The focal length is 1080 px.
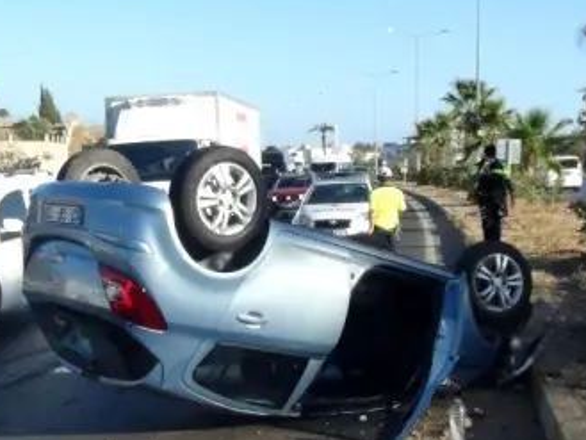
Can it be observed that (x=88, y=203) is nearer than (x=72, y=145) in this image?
Yes

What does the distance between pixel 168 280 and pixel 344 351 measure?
1.44 m

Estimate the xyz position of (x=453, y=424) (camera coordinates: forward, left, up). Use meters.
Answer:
(6.41, -0.95, -1.22)

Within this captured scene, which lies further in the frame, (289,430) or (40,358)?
(40,358)

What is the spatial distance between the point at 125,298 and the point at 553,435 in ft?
8.92

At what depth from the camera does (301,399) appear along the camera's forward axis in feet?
21.9

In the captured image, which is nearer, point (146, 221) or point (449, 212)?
point (146, 221)

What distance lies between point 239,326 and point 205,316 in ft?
0.71

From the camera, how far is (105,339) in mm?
6286

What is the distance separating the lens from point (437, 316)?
6793mm

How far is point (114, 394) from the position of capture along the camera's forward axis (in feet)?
27.1

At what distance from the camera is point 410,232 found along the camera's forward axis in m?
25.4

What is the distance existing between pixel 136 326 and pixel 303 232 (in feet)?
3.80

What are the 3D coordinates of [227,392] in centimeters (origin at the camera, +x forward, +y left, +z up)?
(646, 39, -104)

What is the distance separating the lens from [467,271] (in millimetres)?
7526

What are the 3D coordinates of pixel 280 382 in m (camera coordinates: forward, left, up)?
(6.55, 0.08, -0.99)

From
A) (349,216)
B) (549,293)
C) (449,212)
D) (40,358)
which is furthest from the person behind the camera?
(449,212)

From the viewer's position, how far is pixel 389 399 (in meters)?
6.98

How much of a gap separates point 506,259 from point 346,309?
5.60 ft

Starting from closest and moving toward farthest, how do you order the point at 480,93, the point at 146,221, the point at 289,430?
1. the point at 146,221
2. the point at 289,430
3. the point at 480,93

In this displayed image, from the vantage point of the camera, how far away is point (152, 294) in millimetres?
5970

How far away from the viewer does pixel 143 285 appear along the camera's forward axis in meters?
5.96

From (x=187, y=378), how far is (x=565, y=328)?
15.5 ft
